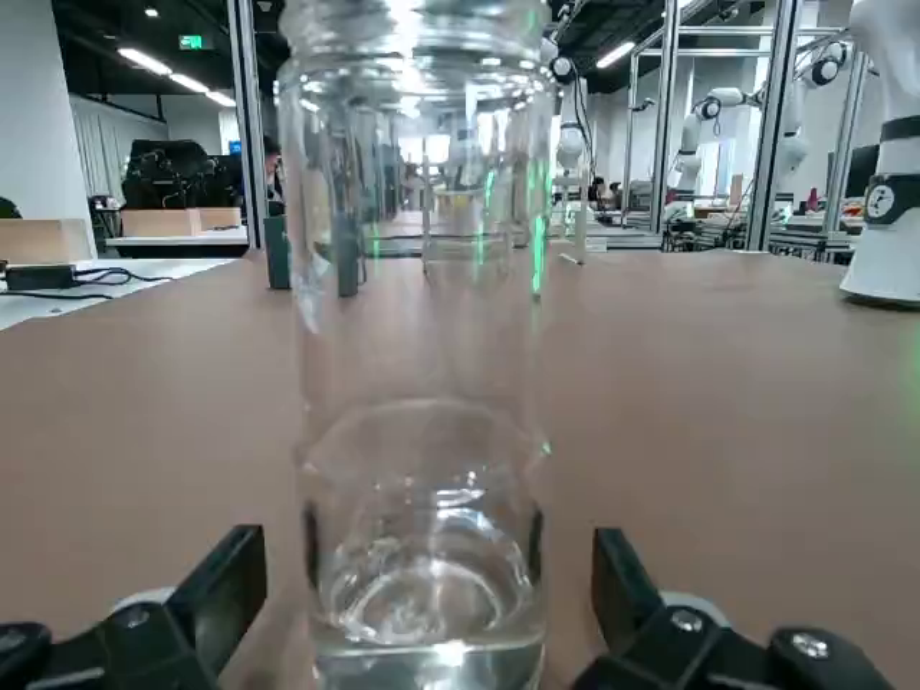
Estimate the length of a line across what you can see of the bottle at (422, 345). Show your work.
Real span ≈ 5.1 cm
Endpoints: (298, 345), (532, 345)
Span in pixels = 532 - 298 = 234 px
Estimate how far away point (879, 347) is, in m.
0.479
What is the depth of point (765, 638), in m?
0.161
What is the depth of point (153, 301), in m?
0.723
